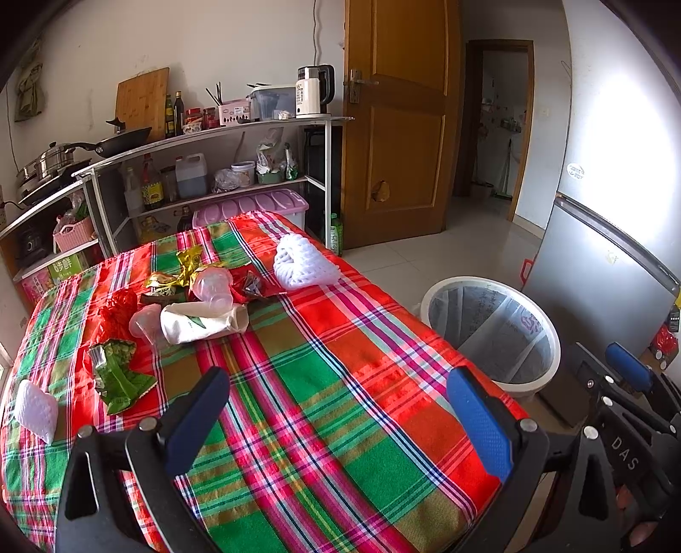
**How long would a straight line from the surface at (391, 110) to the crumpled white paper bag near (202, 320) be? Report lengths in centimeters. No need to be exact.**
133 centimetres

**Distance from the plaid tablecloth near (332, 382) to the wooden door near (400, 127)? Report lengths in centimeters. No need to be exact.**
136 centimetres

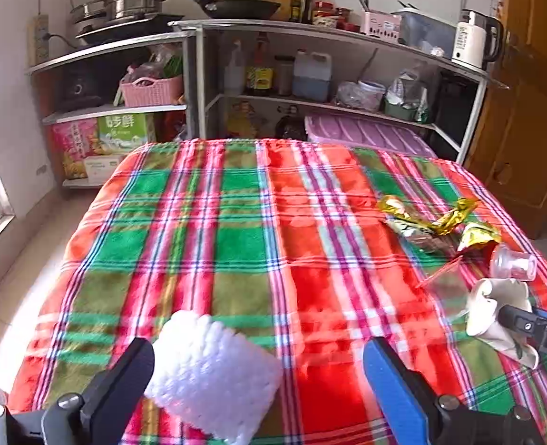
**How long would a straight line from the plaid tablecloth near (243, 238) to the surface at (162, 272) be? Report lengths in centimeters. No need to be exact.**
8 centimetres

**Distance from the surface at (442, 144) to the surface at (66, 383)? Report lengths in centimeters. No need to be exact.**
142 centimetres

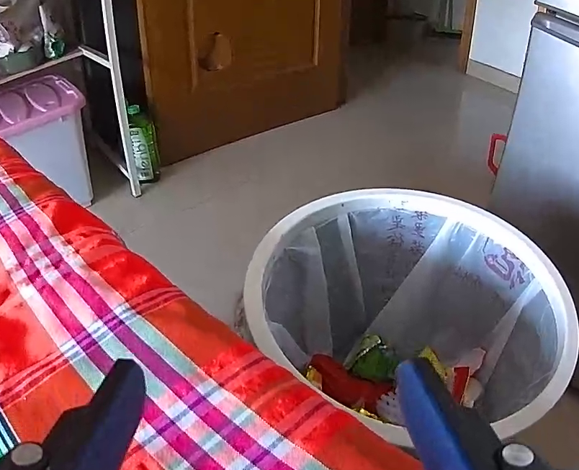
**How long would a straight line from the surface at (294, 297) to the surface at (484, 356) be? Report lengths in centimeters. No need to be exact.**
18 centimetres

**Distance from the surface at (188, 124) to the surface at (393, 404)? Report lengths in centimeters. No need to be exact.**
114 centimetres

